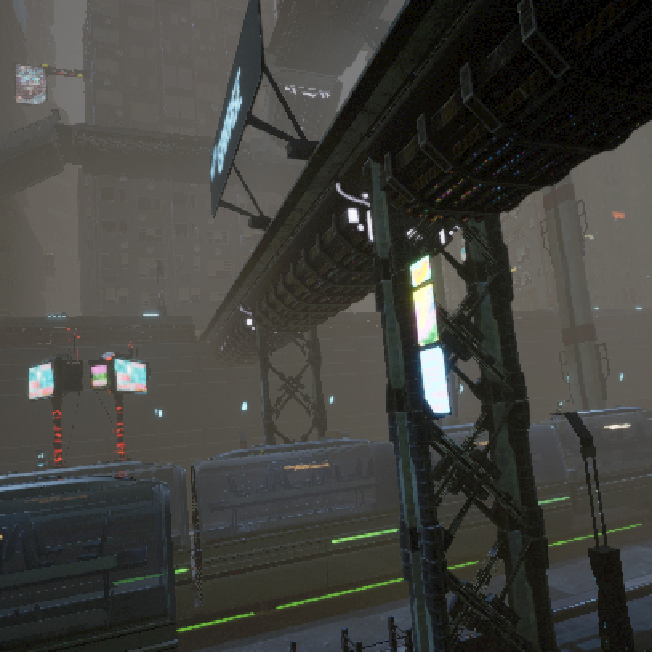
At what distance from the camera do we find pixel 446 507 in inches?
803

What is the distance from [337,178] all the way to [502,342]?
5636mm

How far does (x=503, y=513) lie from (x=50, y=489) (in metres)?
10.3

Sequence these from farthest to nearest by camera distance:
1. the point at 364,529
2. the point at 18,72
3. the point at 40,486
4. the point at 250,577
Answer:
the point at 18,72 → the point at 364,529 → the point at 250,577 → the point at 40,486

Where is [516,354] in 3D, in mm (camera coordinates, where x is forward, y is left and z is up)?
(11615, -4391, -683)

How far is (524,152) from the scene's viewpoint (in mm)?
8543

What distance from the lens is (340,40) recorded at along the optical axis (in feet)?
108

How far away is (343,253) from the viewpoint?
1386 cm

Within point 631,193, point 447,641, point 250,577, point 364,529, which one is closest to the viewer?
point 447,641

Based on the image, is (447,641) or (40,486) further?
(40,486)

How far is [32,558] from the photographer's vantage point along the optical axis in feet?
34.9

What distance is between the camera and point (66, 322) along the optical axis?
3410 centimetres

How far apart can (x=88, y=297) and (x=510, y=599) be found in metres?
45.4

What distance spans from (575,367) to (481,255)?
2343cm

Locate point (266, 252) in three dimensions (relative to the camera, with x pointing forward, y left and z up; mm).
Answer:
(18599, 2092, 2594)

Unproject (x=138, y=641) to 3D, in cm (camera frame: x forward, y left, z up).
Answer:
(1026, 382, -646)

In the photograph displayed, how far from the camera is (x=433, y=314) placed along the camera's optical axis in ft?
32.6

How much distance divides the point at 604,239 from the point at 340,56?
1891 inches

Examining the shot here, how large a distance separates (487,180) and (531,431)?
1875cm

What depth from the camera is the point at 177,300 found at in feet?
149

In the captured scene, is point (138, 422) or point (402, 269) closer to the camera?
point (402, 269)

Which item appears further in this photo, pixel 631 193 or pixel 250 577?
pixel 631 193

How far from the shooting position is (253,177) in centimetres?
4346
